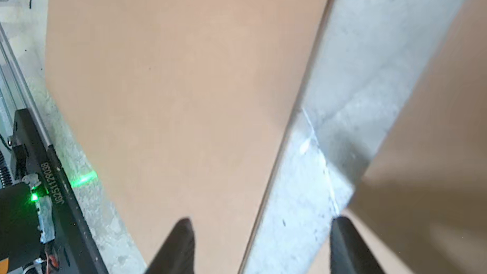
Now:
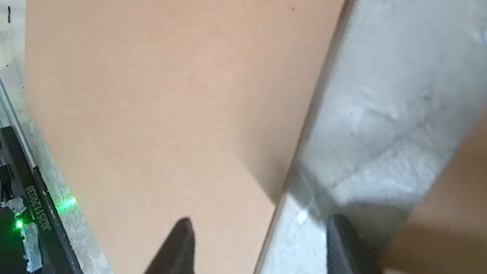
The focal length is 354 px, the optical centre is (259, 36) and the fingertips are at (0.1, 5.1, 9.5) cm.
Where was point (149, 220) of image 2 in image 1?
[165, 173]
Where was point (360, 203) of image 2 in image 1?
[352, 127]
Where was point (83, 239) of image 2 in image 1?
[96, 208]
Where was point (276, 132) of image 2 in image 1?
[284, 72]
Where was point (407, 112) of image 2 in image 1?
[391, 43]
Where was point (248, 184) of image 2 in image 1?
[258, 125]
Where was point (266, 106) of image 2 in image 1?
[275, 52]
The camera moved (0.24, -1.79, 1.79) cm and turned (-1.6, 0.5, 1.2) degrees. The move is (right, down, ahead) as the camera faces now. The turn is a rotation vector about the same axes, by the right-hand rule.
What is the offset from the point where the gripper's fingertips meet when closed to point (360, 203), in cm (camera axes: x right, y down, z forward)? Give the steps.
Same point in image 1: (352, 127)
Lens distortion: small
With the camera's turn undone = (352, 127) rotated by (1.6, -0.5, -1.2) degrees = (350, 114)
Disparity in y = 114 - 203 = -89 px
Pixels from centre = 114 - 36 = 78 px
Depth = (focal length * move down - pixels from centre * move ahead) / disparity = (354 * (-1.79) - 78 * 1.79) / (-89) = (-633.66 - 139.62) / (-89) = -773.28 / (-89) = 8.7 cm
Right of the camera ≈ 2.5 cm
Down from the camera ≈ 3.8 cm
Offset = (right, down, depth) - fingertips = (2.5, 3.8, 8.7) - (0.1, 5.1, 9.5) = (2.4, -1.3, -0.8) cm
If I closed now, would that point be between the fingertips? maybe
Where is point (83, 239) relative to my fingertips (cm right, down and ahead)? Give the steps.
Same point in image 1: (96, 208)
Lens distortion: small
With the camera's turn undone = (96, 208) rotated by (1.6, -0.5, -1.2) degrees = (98, 200)
Disparity in y = 200 - 239 = -39 px
Pixels from centre = 200 - 36 = 164 px
Depth = (focal length * move down - pixels from centre * move ahead) / disparity = (354 * (-1.79) - 164 * 1.79) / (-39) = (-633.66 - 293.56) / (-39) = -927.22 / (-39) = 23.8 cm
Right of the camera ≈ -11.8 cm
Down from the camera ≈ 12.8 cm
Offset = (right, down, depth) - fingertips = (-11.8, 12.8, 23.8) - (0.1, 5.1, 9.5) = (-11.9, 7.7, 14.3) cm
If I closed now, would that point be between the fingertips? no
